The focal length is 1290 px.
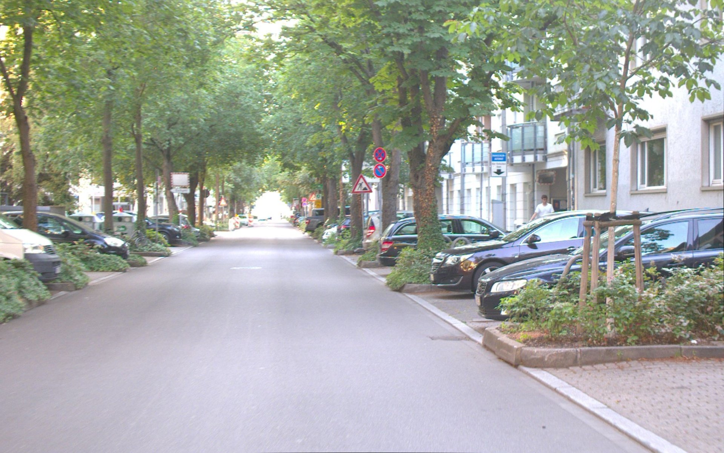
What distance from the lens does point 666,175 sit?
1355 inches

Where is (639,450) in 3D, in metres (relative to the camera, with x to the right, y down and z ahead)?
(1.91, 1.55, 8.82)

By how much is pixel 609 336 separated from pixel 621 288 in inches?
19.9

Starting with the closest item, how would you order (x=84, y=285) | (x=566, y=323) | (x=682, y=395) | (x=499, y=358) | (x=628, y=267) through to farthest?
(x=682, y=395)
(x=566, y=323)
(x=499, y=358)
(x=628, y=267)
(x=84, y=285)

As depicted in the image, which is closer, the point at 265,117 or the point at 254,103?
the point at 254,103

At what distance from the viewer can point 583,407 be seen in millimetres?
10605

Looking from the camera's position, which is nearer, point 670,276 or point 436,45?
point 670,276

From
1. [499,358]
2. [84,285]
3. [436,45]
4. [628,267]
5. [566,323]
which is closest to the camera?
[566,323]

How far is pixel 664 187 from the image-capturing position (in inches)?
1252

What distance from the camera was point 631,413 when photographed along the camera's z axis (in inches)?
402

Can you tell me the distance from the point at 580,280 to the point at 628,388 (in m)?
3.73

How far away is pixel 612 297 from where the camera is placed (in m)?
13.2

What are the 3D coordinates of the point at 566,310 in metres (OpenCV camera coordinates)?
(2.12, 0.90, 13.22)

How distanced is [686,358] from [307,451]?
548 centimetres

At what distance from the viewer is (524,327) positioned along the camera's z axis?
49.1ft

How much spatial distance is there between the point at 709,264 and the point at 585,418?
661cm

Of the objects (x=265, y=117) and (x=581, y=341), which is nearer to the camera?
(x=581, y=341)

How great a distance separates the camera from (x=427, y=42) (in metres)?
23.4

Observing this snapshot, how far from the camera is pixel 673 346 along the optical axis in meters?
13.0

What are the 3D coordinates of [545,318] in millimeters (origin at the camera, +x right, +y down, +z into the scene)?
(1920, 990, 13316)

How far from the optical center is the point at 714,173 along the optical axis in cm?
2765

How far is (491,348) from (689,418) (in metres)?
5.48

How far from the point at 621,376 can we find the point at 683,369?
64cm
